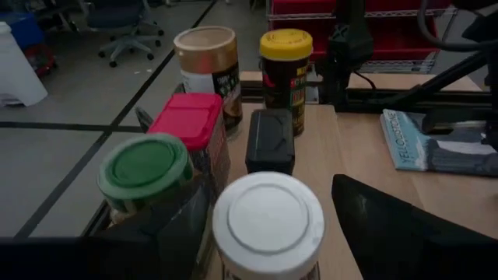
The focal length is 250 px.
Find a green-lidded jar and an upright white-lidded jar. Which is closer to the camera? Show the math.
Green-lidded jar: pixel (144, 166), depth ≈ 12.2 cm
Upright white-lidded jar: pixel (268, 222), depth ≈ 9.6 cm
Comparison: 9.6 < 12.2
Closer: upright white-lidded jar
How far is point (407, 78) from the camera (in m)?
0.634
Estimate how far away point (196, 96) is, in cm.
21.7
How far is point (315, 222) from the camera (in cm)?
9.6
